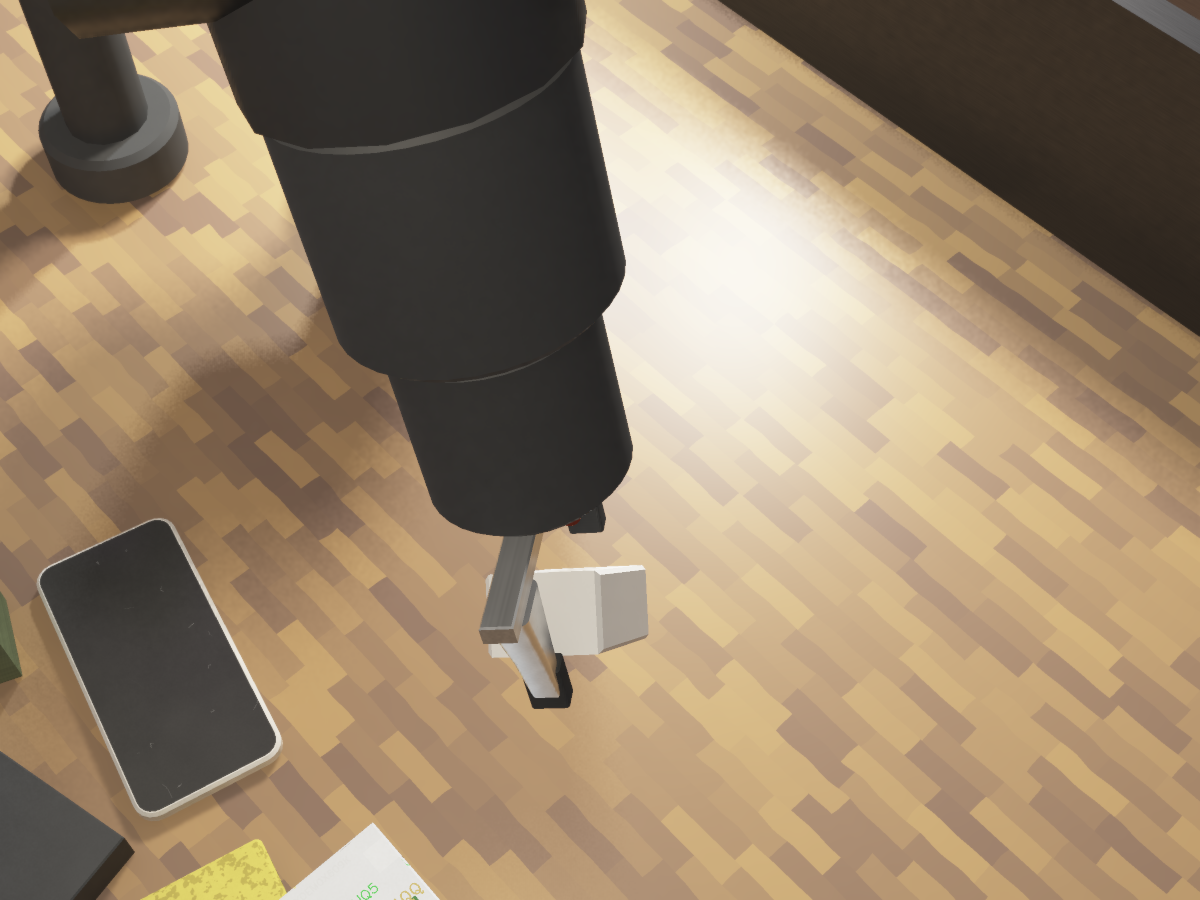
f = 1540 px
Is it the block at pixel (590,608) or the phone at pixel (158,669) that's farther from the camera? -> the phone
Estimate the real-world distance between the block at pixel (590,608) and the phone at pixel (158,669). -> roughly 37.8 centimeters
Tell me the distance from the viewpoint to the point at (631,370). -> roughly 83.8 centimeters
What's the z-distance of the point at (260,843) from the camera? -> roughly 66.5 centimeters
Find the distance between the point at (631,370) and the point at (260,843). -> roughly 31.9 centimeters
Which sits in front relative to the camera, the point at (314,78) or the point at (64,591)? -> the point at (314,78)
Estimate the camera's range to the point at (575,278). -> roughly 35.0 centimeters
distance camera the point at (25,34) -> roughly 97.6 centimeters
